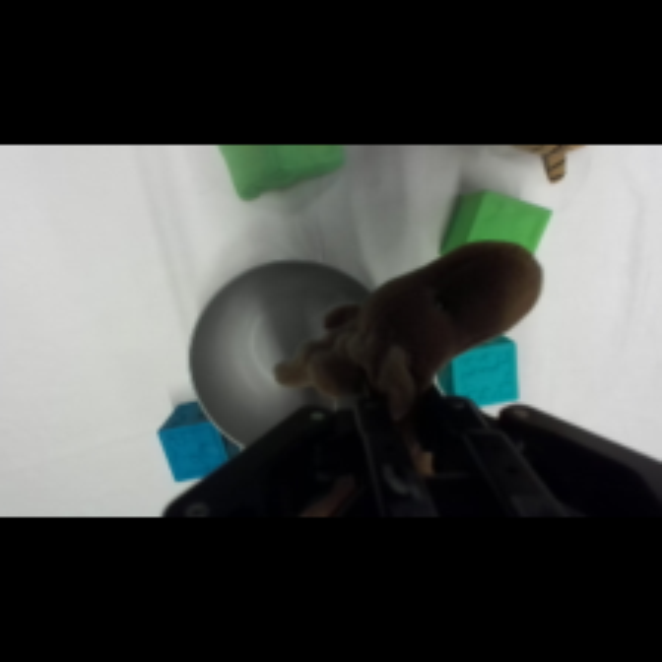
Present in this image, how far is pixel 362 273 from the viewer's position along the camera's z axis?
0.336 meters

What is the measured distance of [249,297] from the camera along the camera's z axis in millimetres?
324

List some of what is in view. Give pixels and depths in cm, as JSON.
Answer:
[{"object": "deer", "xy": [430, 317], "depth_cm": 12.9}, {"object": "grey bowl", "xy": [258, 347], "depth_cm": 35.3}]

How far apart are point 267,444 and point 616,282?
0.383 meters

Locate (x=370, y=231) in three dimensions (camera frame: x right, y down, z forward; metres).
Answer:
(0.035, -0.094, 0.325)

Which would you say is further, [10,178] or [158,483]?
[158,483]

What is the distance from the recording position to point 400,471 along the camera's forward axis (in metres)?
0.082

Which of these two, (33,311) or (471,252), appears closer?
(471,252)

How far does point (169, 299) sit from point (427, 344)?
0.287 meters

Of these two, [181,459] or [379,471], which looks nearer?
[379,471]

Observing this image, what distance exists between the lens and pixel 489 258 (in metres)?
0.131

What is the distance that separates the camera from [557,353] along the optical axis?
359mm

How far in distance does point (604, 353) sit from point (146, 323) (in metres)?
0.455

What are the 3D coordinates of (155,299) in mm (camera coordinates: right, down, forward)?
(-169, -34, 340)

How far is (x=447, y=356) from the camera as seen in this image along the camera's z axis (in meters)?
0.132

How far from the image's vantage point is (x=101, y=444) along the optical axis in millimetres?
384

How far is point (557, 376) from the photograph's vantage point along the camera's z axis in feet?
1.201

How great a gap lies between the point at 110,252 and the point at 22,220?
7.9 cm
